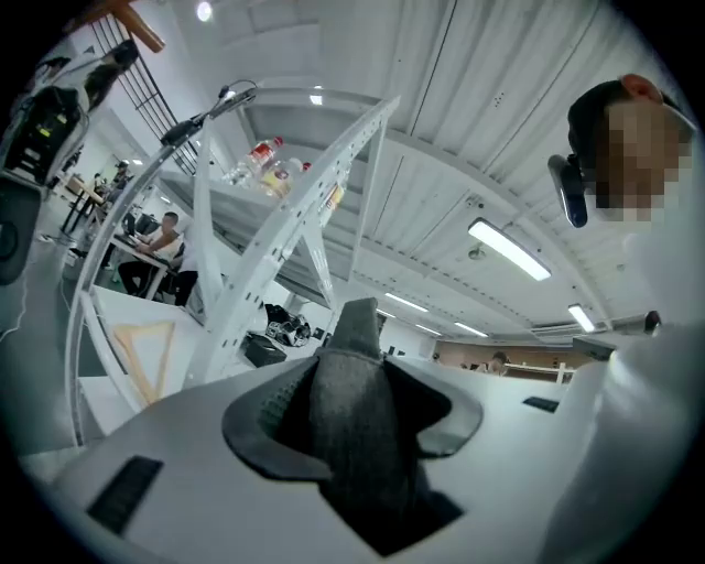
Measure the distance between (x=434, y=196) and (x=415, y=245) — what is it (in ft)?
3.55

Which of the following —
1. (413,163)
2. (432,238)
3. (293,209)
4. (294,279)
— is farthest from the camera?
(432,238)

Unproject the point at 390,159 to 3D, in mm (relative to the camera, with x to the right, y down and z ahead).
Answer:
(393, -1255, 1496)

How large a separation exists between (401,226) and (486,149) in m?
1.55

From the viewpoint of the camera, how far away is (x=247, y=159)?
1.082 ft

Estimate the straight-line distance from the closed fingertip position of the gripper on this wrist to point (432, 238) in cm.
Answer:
266.3

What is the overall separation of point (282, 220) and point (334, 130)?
1.794 ft

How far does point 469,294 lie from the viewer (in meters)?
3.12

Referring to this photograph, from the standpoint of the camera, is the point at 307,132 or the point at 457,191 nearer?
the point at 307,132

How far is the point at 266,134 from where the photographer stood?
1.834 feet

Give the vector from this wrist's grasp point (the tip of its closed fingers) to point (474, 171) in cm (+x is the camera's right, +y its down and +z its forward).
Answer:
(107.4, -101.5, 102.1)

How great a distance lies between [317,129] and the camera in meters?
0.49

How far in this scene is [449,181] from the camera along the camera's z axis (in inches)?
55.86

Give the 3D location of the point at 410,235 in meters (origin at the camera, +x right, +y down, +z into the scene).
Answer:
(0.923, -0.703, 2.542)

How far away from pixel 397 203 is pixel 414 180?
1.478ft

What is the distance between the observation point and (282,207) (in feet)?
0.66

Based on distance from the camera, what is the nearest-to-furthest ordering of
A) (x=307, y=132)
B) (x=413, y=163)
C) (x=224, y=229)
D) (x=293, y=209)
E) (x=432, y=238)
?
(x=293, y=209), (x=307, y=132), (x=224, y=229), (x=413, y=163), (x=432, y=238)

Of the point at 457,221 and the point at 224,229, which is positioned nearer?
the point at 224,229

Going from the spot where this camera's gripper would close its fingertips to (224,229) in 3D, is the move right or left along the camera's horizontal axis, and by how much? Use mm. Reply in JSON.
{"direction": "left", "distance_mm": 621}

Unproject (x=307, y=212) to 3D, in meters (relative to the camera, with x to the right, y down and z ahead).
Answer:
(-0.068, -0.101, 0.235)

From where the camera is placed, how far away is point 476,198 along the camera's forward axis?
1.43 metres

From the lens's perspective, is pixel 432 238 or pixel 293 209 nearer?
pixel 293 209

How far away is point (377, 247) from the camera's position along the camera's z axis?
315.0 centimetres

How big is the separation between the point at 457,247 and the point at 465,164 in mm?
1398

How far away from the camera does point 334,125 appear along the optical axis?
45.9 cm

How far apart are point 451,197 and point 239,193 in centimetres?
201.6
